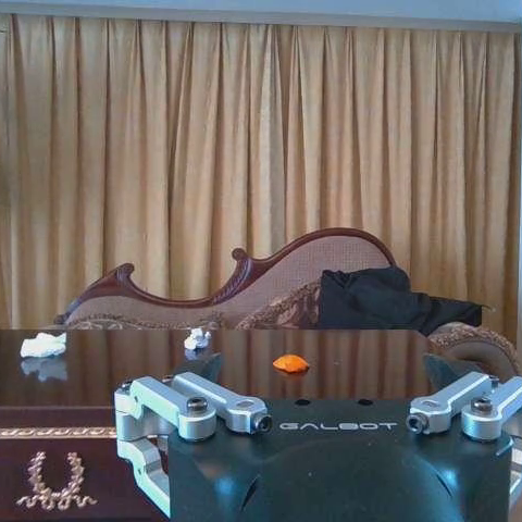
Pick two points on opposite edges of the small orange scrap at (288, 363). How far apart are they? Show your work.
Actual size ~ 5.7 cm
Endpoints: (273, 363), (308, 363)
Size in pixels = 308 - 273 = 35 px
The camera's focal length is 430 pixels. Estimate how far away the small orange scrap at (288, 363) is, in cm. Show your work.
Depth = focal length * actual size / size in pixels = 430 * 5.7 / 35 = 70.0 cm
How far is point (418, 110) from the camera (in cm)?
269.6
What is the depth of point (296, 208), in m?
2.680
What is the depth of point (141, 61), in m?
2.574
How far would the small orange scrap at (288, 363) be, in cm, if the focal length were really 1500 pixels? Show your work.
Depth = focal length * actual size / size in pixels = 1500 * 5.7 / 35 = 244.3 cm
